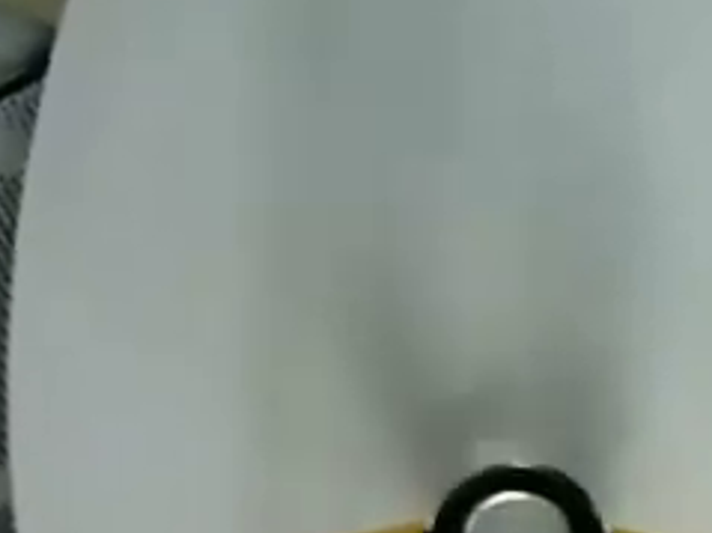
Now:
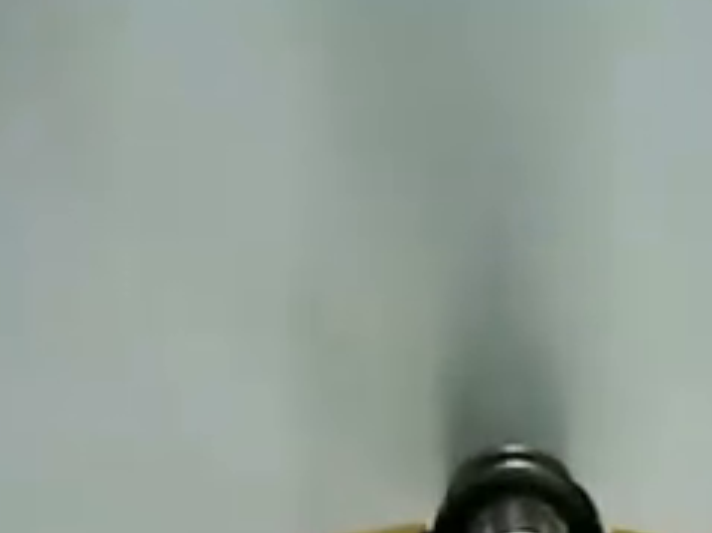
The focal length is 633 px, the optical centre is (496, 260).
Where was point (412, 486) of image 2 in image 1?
out of view
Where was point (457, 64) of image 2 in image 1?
out of view
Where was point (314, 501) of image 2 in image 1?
out of view
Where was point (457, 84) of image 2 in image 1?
out of view
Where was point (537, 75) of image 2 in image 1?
out of view
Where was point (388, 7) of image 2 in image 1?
out of view
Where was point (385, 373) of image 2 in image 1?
out of view
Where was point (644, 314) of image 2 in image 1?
out of view
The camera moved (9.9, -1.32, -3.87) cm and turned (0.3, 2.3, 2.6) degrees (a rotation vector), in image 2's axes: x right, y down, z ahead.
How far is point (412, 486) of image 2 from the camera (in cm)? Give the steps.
Same point in image 1: out of view, so can't triangulate
Depth by eye ≈ 16.7 cm
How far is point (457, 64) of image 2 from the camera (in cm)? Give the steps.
Same point in image 1: out of view, so can't triangulate
Depth by eye ≈ 19.3 cm
